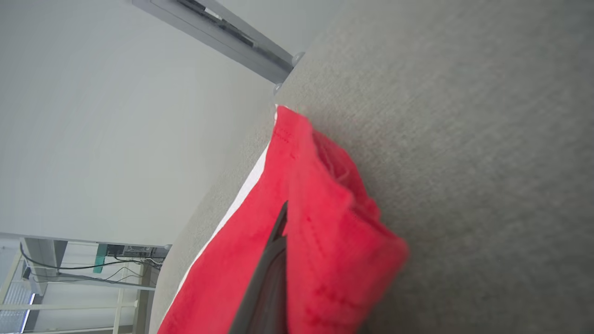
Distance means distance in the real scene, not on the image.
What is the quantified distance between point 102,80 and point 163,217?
556 millimetres

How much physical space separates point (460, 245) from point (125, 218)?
1017 mm

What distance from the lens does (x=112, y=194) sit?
70.5 centimetres

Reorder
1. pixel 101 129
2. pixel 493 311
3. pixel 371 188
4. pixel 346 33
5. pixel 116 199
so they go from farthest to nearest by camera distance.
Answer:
pixel 116 199 → pixel 101 129 → pixel 346 33 → pixel 371 188 → pixel 493 311

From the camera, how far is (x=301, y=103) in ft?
0.583

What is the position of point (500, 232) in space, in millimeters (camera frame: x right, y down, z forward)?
(59, 13, 65)

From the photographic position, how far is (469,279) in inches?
2.68

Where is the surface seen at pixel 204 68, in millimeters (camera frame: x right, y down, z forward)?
(-185, -237, 455)

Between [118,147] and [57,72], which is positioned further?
[118,147]

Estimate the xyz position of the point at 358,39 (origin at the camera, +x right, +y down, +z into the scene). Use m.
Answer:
(0.039, -0.093, 0.142)

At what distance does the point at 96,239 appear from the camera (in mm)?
888

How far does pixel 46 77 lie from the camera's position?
1.320 ft

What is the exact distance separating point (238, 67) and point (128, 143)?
34.5 centimetres

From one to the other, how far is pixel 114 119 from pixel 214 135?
215 mm

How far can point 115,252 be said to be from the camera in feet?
4.711

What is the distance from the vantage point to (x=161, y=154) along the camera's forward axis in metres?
0.612

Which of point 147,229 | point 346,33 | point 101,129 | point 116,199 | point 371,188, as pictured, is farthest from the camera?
point 147,229

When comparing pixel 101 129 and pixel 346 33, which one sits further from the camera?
pixel 101 129

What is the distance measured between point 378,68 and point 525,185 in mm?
87

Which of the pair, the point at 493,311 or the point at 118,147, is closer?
the point at 493,311

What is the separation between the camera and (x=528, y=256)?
5.9 centimetres

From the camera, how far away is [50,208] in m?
0.696

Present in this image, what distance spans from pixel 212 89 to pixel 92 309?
2.478m
